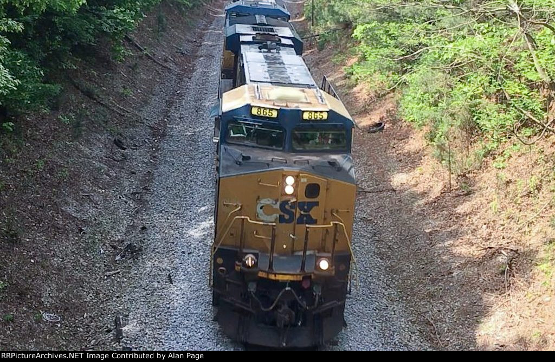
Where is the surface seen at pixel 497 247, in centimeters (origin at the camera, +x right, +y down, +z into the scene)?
(490, 148, 1216)

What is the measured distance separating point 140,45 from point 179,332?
20.4m

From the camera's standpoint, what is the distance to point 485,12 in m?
10.5

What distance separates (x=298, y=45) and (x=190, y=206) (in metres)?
6.81

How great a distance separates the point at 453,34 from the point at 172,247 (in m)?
8.12

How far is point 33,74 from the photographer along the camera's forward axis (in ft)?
36.9

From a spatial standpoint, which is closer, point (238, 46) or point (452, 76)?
point (452, 76)

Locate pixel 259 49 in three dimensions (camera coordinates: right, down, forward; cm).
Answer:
(-51, -377, 1570)

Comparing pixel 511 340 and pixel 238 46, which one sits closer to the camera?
pixel 511 340

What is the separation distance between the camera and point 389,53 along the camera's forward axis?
1664 cm

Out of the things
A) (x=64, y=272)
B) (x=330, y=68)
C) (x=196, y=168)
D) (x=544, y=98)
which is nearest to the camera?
(x=64, y=272)

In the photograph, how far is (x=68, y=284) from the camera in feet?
35.0

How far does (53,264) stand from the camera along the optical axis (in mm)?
10922

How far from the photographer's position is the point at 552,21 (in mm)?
10969

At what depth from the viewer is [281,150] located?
9.77m

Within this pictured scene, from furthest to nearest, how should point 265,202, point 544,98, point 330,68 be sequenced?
point 330,68 → point 544,98 → point 265,202

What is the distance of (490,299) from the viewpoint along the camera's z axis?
10.9 metres

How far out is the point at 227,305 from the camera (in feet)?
30.8

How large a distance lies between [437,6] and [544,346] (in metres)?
6.62

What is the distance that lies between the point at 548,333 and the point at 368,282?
11.6ft

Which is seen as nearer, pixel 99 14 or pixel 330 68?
pixel 99 14

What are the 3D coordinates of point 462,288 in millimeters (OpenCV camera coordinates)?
(3853, 2246, 11422)

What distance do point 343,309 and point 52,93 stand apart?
7967mm
